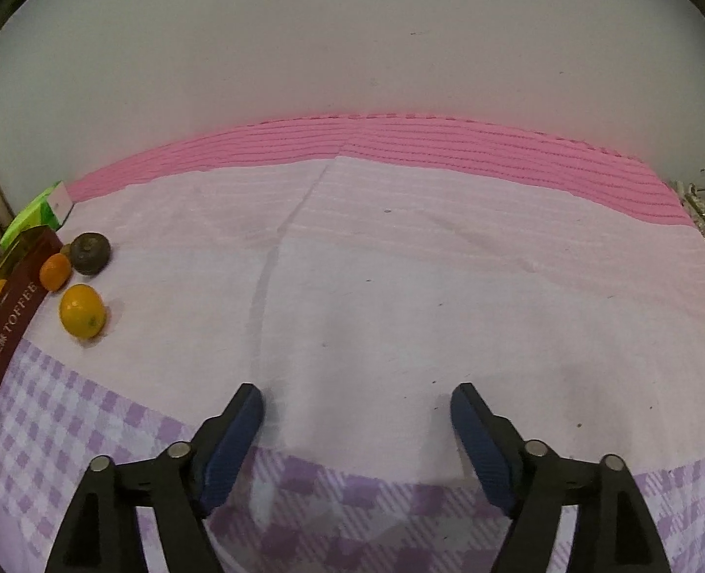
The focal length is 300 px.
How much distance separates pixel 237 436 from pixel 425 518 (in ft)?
0.23

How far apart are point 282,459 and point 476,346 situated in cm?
9.4

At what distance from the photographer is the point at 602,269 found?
0.14m

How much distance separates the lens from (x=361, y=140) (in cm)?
28.1

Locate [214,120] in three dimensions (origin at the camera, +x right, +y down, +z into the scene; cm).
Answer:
(-20.8, -25.4, 37.2)

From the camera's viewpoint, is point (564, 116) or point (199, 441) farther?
point (564, 116)

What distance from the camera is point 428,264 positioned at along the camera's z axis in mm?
160

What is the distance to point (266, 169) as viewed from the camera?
0.26 meters

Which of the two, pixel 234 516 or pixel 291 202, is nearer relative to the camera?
pixel 234 516

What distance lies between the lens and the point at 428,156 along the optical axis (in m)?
0.25

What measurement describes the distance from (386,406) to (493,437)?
0.157 ft

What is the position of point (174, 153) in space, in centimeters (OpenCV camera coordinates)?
(-26.5, -20.2, 36.0)

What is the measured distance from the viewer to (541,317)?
128mm

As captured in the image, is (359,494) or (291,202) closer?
(359,494)

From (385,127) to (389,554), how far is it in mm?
356

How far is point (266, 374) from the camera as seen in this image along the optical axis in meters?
0.12

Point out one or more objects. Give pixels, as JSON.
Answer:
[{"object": "lone orange", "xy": [82, 311]}]

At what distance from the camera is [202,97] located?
0.34 m
